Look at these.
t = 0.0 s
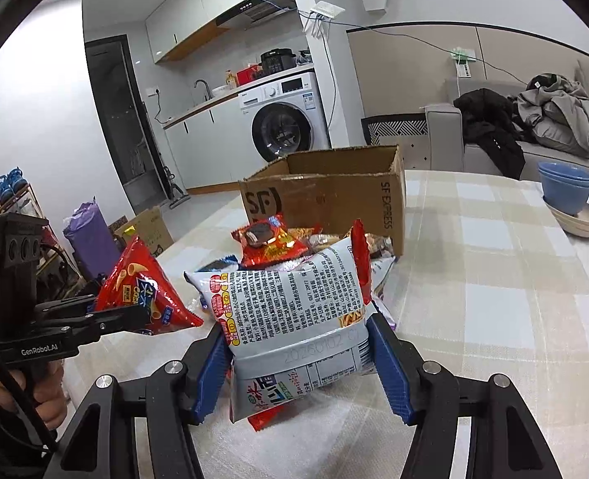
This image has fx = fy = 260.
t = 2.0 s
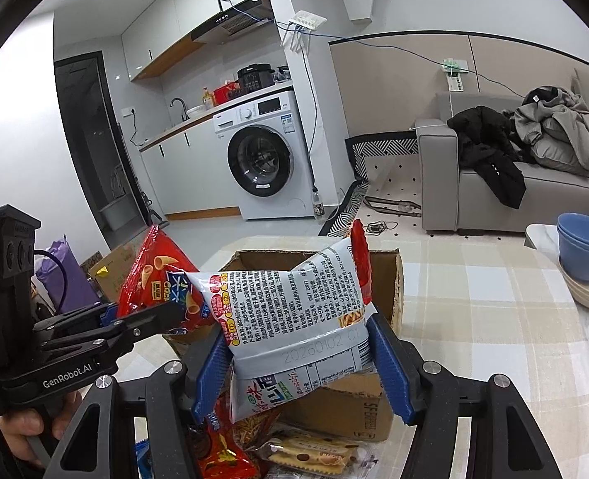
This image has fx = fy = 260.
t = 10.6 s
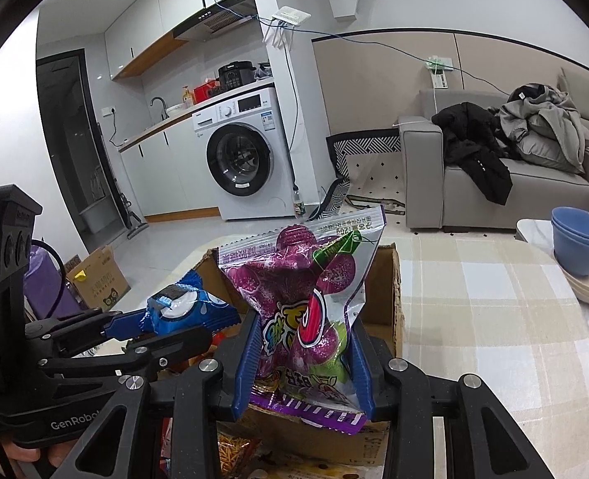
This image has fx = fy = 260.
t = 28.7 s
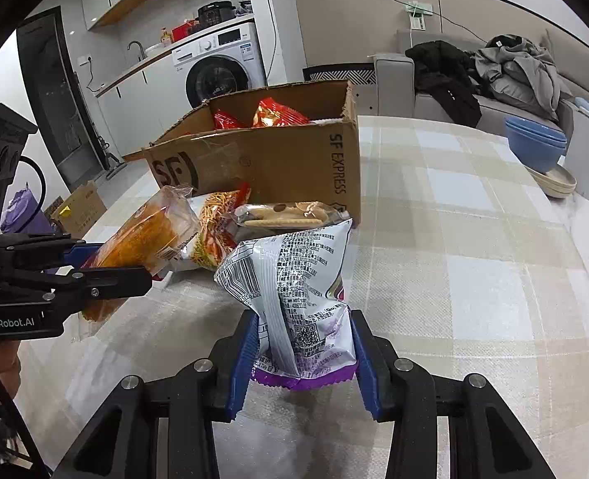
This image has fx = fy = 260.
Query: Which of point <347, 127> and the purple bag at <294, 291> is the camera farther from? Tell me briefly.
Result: Point <347, 127>, it's more distant.
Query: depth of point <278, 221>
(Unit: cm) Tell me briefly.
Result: The camera is 19.3 cm from point <278, 221>.
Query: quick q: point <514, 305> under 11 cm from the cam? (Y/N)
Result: N
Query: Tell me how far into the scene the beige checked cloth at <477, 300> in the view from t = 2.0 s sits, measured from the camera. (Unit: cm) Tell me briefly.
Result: Roughly 28.9 cm from the viewpoint.
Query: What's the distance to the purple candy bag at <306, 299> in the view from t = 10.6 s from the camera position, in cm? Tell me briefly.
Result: Around 10.5 cm.
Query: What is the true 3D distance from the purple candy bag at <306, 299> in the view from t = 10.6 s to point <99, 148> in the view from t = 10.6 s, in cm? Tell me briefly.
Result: Straight line: 313.9 cm.
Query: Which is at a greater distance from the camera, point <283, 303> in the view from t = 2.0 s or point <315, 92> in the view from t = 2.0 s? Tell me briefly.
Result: Point <315, 92> in the view from t = 2.0 s, it's more distant.
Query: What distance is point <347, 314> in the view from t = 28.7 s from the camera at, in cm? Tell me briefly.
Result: It's 10.7 cm away.
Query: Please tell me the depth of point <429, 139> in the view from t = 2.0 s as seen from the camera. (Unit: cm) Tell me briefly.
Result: Roughly 106.1 cm from the viewpoint.
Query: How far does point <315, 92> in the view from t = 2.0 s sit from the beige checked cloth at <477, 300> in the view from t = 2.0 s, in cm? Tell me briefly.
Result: Roughly 155.1 cm.
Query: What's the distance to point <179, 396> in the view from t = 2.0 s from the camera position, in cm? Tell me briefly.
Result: 6.3 cm from the camera.
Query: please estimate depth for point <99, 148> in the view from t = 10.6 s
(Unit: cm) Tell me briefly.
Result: Its depth is about 208.7 cm.
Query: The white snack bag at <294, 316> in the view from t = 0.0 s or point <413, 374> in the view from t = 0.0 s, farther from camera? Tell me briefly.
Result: The white snack bag at <294, 316> in the view from t = 0.0 s is farther.
